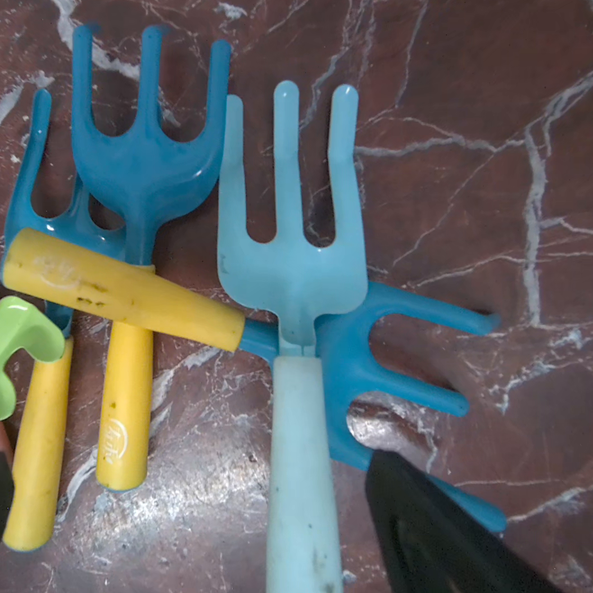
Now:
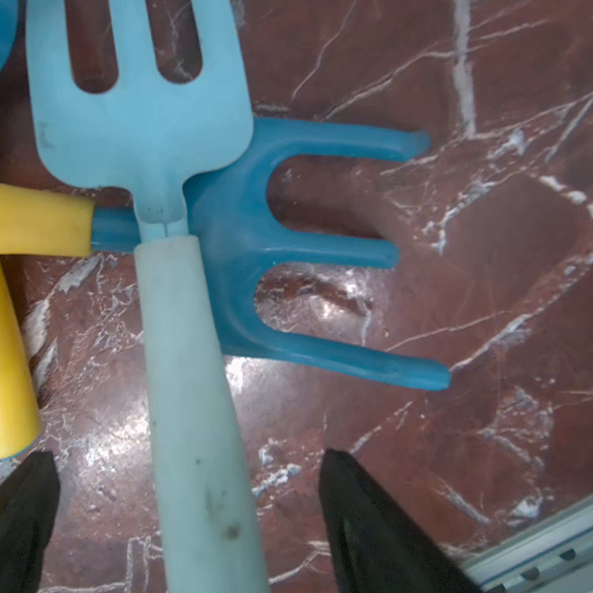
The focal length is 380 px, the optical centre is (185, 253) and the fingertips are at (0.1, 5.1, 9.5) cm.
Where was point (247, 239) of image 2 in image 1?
[348, 366]
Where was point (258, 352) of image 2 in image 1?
[342, 458]
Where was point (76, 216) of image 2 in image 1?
[234, 323]
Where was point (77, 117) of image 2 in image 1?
[246, 256]
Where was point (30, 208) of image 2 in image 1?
[205, 311]
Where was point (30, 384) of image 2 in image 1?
[148, 434]
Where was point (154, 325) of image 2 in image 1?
[285, 416]
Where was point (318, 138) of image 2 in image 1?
[413, 304]
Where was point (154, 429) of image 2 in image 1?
[275, 494]
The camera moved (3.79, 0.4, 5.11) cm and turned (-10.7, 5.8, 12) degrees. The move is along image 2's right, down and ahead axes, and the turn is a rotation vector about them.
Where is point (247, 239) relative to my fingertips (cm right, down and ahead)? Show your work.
In image 1: (348, 366)
Lens distortion: small
Without the rotation = (348, 366) rotated by (10.7, -5.8, -12) degrees = (312, 260)
Shift in x = 312 - 247 = 65 px
Pixels from centre = 312 - 185 = 127 px
Depth = (focal length * move right - pixels from centre * move ahead) / shift = (380 * 3.79 - 127 * 5.11) / 65 = (1440.2 - 648.97) / 65 = 791.23 / 65 = 12.2 cm
Right of the camera = (x - centre x) * depth / focal length = (247 - 185) * 12.2 / 380 = 2.0 cm
Down from the camera = (y - centre y) * depth / focal length = (239 - 253) * 12.2 / 380 = -0.4 cm
Offset = (right, down, depth) - fingertips = (2.0, -0.4, 12.2) - (0.1, 5.1, 9.5) = (1.9, -5.5, 2.7) cm
Is that point where the fingertips would close? no
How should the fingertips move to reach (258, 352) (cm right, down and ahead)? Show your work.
In image 1: (342, 458)
Lens distortion: small
Without the rotation = (342, 458) rotated by (10.7, -5.8, -12) degrees = (318, 340)
Shift in x = 318 - 258 = 60 px
Pixels from centre = 318 - 185 = 133 px
Depth = (focal length * move right - pixels from centre * move ahead) / shift = (380 * 3.79 - 133 * 5.11) / 60 = (1440.2 - 679.63) / 60 = 760.57 / 60 = 12.7 cm
Right of the camera: about 2.4 cm
Down from the camera: about 3.1 cm
Offset = (right, down, depth) - fingertips = (2.4, 3.1, 12.7) - (0.1, 5.1, 9.5) = (2.3, -2.0, 3.2) cm
Is that point where the fingertips would close? no
